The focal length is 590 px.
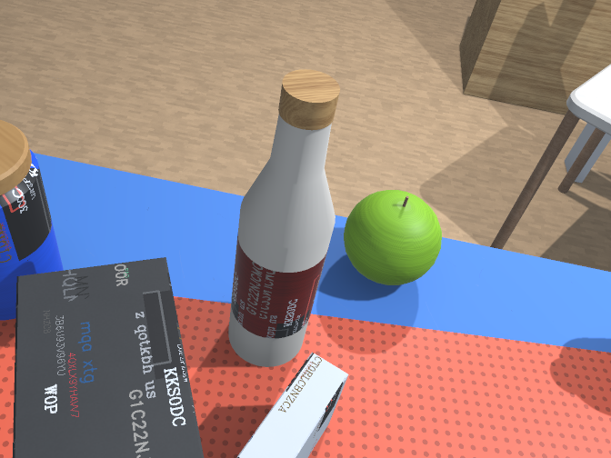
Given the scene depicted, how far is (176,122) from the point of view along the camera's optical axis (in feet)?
5.498

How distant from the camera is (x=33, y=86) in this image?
66.55 inches

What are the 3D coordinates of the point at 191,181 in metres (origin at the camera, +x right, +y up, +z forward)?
(-0.296, 0.124, 1.519)

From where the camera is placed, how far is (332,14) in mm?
2262

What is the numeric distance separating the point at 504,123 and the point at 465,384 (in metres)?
1.609

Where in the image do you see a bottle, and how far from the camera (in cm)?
(285,226), 34.2 cm

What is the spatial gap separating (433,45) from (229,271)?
191.8 cm

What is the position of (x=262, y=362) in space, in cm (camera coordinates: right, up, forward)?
(-3.3, -10.0, 44.3)

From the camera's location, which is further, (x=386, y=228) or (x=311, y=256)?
(x=386, y=228)

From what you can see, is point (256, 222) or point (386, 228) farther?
point (386, 228)

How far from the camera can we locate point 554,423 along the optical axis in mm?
453

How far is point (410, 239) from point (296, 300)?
126 mm

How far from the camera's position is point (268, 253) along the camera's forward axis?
0.355 metres

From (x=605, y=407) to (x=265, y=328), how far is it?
0.280 meters

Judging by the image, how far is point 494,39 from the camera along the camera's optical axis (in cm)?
184.8

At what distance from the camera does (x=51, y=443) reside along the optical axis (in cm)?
18.2

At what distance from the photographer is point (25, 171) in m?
0.373
